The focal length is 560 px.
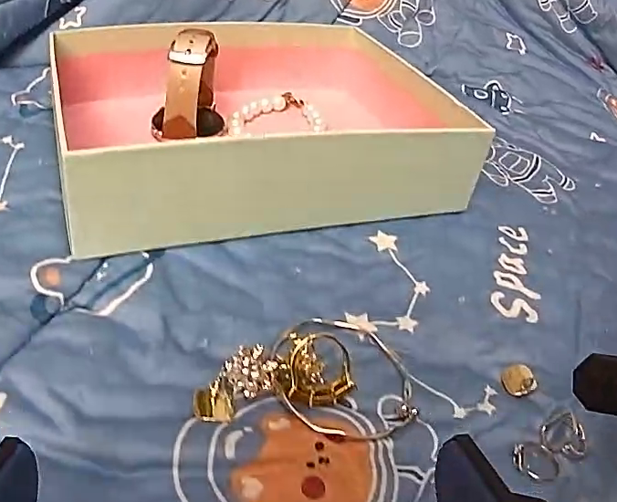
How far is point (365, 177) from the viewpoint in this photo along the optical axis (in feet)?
0.79

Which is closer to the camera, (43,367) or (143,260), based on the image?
(43,367)

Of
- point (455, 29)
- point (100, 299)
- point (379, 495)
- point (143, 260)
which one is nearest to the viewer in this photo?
point (379, 495)

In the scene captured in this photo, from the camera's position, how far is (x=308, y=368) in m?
0.18

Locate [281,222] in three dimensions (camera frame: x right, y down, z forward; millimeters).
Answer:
(-11, -12, 238)

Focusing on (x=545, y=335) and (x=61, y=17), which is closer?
(x=545, y=335)

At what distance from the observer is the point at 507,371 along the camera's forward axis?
8.10 inches

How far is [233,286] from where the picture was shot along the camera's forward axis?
8.38 inches

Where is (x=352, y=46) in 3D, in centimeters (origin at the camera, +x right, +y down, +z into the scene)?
(3.2, -13.7, 35.8)

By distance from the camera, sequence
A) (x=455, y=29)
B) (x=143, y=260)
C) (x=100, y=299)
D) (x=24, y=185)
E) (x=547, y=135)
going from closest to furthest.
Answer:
(x=100, y=299) < (x=143, y=260) < (x=24, y=185) < (x=547, y=135) < (x=455, y=29)

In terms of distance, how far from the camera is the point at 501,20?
47.8 centimetres

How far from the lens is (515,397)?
0.643 feet

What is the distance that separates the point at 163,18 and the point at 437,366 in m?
0.30

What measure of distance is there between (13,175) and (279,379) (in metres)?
0.16

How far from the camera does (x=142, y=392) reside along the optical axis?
0.16 metres

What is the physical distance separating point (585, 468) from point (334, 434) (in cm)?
9.5

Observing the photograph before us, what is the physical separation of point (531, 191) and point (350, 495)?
9.28 inches

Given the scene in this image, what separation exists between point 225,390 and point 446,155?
5.94 inches

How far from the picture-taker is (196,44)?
260mm

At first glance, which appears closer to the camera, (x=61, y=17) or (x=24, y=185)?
(x=24, y=185)

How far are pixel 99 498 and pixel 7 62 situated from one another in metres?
0.32

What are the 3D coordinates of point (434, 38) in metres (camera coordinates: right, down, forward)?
(0.110, -0.179, 0.445)

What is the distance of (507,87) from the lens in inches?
17.80
